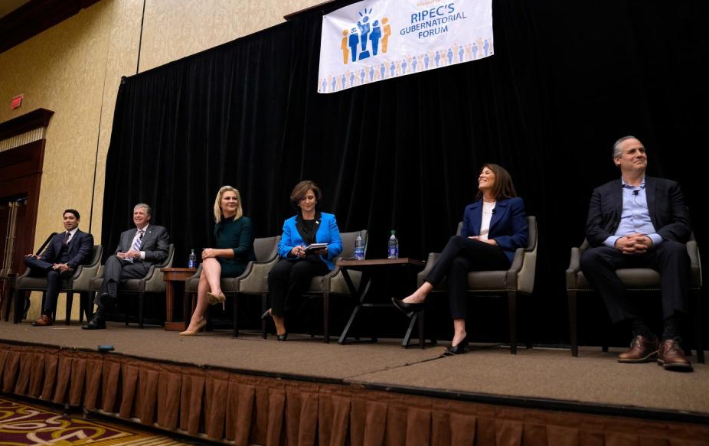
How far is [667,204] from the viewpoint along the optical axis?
2.54m

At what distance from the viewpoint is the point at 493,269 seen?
2879 mm

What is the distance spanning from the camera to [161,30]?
628cm

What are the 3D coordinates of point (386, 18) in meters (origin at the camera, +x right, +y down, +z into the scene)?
(0.26, -1.65, 4.19)

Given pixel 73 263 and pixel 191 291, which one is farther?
pixel 73 263

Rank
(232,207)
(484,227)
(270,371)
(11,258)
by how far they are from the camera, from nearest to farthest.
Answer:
(270,371)
(484,227)
(232,207)
(11,258)

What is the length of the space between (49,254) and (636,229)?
5.09 metres

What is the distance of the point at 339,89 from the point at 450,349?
8.47 ft

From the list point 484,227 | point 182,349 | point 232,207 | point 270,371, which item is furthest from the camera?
point 232,207

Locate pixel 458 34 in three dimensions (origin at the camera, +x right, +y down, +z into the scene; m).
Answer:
(0.76, -1.38, 3.80)

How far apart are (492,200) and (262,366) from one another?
182 cm

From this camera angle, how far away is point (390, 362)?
2.21m

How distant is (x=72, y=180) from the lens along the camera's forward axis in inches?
270

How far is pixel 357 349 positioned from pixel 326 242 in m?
0.99

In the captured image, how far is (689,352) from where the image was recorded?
2.64 metres

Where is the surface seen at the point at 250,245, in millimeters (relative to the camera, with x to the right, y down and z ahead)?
(-821, 176, 4103)

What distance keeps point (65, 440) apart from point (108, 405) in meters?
0.30

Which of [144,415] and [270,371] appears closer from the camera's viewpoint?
[270,371]

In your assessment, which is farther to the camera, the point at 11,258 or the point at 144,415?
the point at 11,258

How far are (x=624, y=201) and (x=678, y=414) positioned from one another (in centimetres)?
171

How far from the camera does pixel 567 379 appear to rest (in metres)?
1.69

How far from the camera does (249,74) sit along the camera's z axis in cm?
520

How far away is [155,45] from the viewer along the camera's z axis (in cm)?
631
